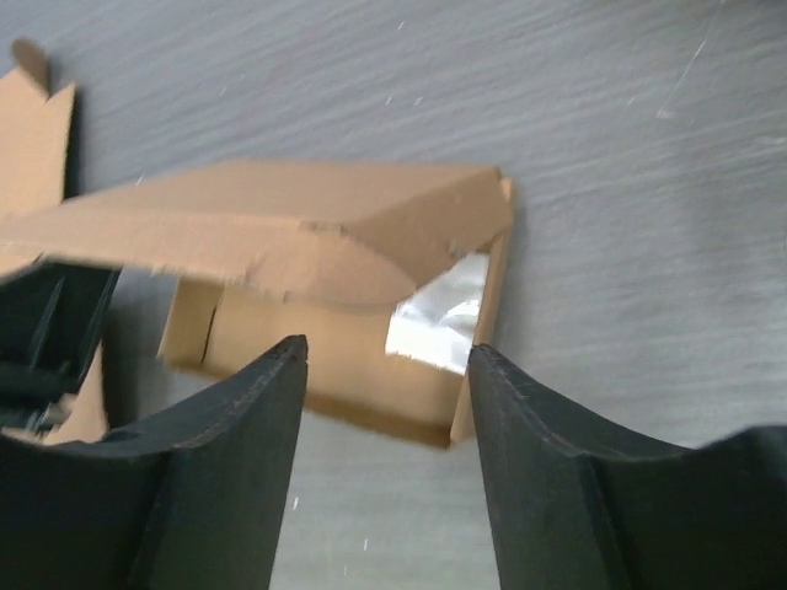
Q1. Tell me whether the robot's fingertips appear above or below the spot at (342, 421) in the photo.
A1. Above.

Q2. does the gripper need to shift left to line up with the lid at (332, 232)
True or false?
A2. True.

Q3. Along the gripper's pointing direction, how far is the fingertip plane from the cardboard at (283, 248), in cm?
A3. 1.9 centimeters.

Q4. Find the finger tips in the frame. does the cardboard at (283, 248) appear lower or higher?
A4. Higher.

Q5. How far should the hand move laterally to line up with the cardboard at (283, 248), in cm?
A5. Left: 3.0 centimeters.

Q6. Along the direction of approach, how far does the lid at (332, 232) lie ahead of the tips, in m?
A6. 0.024 meters.

